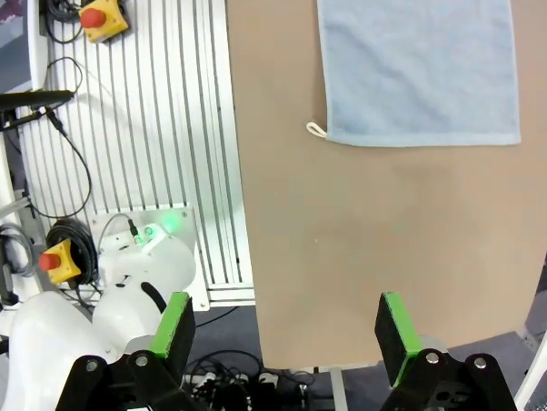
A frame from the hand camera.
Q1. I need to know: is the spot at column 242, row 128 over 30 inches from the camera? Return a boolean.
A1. false

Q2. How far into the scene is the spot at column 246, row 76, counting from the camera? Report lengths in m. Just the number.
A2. 0.432

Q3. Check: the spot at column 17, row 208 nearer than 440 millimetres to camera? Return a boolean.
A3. false

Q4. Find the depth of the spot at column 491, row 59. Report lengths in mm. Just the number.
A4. 404

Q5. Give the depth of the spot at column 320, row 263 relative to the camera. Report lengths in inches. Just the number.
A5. 20.3

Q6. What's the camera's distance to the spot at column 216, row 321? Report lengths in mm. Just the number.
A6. 1614

